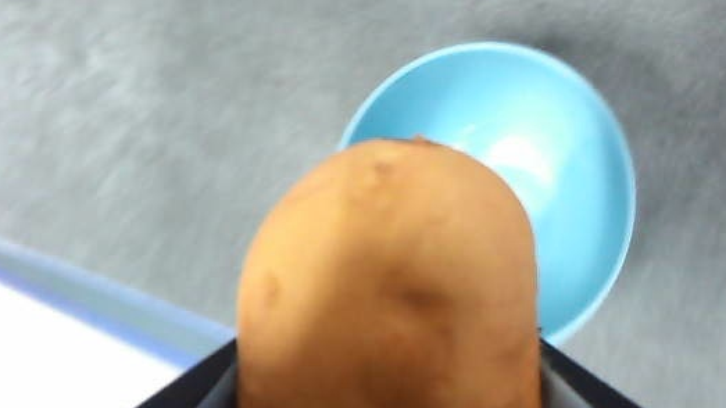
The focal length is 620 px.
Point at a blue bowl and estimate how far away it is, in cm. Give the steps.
Pixel: (573, 178)
Edges: (409, 64), (623, 262)
Span in pixels = sqrt((623 - 409)^2 + (262 - 64)^2) = 292 px
Physical span: about 11.1 cm
Distance from the camera = focal length * physical span / span in pixels = 620 * 11.1 / 292 = 23.6 cm
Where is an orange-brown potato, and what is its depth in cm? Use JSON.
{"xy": [386, 344], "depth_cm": 9.2}
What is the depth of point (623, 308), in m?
0.269
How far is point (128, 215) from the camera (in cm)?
38.6
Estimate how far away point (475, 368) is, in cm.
9.4
